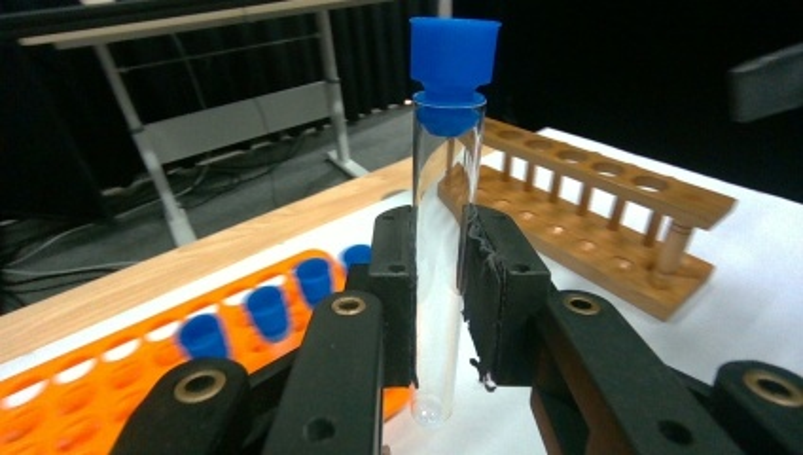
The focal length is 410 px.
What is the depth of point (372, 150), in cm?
208.7
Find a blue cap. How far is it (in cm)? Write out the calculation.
Pixel: (266, 308)
Endpoints: (260, 289), (277, 340)
Apparent size = sqrt((277 - 260)^2 + (340 - 289)^2) = 54 px
Physical size: about 2.1 cm
Depth = focal length * physical size / apparent size = 410 * 2.1 / 54 = 15.9 cm
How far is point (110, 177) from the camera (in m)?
1.85
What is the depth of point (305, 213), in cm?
47.0
